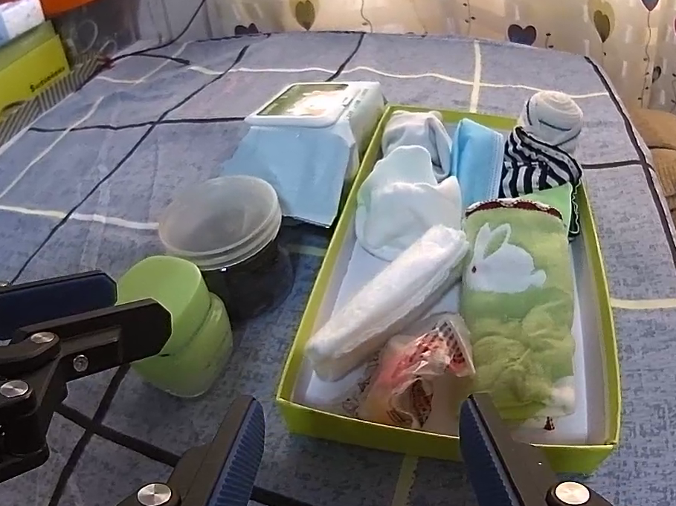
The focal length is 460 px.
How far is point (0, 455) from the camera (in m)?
0.069
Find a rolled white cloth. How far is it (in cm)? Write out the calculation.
Location: (390, 294)
Endpoints: (370, 279), (409, 325)
Size in the image = √((409 - 370)² + (325 - 279)²) = 60 px
Real size ≈ 2.9 cm
Distance = focal length × real size / size in the image = 460 × 2.9 / 60 = 22.2 cm
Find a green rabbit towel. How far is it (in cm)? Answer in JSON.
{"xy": [515, 294], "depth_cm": 21.0}
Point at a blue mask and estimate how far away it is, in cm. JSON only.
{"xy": [477, 156], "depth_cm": 28.4}
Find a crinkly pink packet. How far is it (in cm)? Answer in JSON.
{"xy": [419, 368], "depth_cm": 18.6}
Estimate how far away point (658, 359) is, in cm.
22.0
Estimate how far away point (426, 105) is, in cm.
43.4
